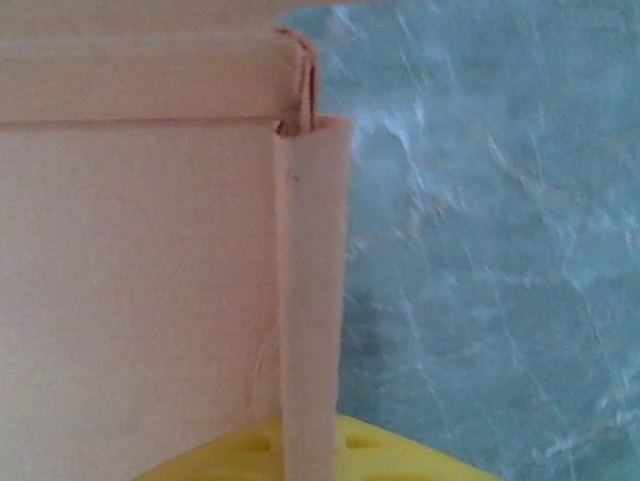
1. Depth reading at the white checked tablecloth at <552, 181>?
not in frame
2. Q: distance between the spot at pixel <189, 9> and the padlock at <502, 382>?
not in frame
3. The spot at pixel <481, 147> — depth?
around 13 cm
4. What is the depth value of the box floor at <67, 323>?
around 12 cm
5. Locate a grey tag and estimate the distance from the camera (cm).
not in frame
